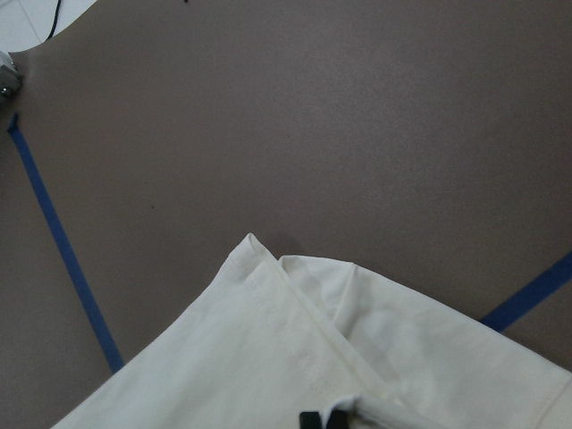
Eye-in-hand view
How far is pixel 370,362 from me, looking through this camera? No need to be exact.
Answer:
22 cm
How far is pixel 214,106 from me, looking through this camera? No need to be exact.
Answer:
30 cm
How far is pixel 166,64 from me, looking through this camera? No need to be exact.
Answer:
33 cm
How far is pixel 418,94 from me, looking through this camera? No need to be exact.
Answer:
26 cm
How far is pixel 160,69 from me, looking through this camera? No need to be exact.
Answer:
33 cm
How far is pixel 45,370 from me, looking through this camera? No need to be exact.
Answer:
28 cm
